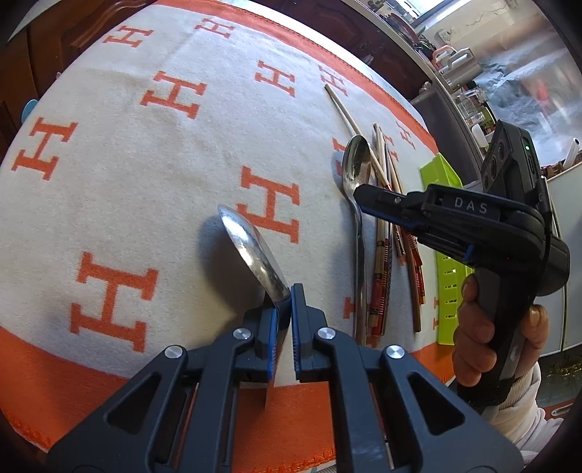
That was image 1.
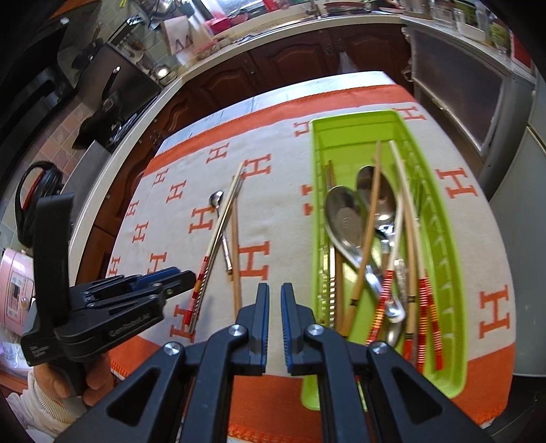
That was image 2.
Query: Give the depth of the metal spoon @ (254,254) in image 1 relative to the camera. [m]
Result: I'd estimate 0.102 metres.
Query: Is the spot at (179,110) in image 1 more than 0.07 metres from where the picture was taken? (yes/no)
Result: Yes
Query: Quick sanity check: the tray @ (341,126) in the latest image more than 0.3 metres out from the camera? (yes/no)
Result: No
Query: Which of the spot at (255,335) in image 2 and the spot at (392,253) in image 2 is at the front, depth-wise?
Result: Going with the spot at (255,335) in image 2.
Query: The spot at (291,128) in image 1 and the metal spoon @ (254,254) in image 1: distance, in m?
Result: About 0.129 metres apart.
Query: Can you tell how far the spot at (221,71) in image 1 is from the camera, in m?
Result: It's roughly 0.163 metres from the lens.
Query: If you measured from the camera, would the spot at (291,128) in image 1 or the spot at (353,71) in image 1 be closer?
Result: The spot at (291,128) in image 1 is in front.
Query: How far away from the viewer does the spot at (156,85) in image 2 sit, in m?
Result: Estimated at 0.680 metres.
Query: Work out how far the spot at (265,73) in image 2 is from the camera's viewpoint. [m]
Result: The spot at (265,73) in image 2 sits about 0.749 metres away.
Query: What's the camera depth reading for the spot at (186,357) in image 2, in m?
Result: The spot at (186,357) in image 2 sits about 0.066 metres away.
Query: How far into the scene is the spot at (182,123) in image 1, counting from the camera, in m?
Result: Around 0.131 metres.
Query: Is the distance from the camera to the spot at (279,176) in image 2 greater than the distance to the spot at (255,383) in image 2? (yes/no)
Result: Yes
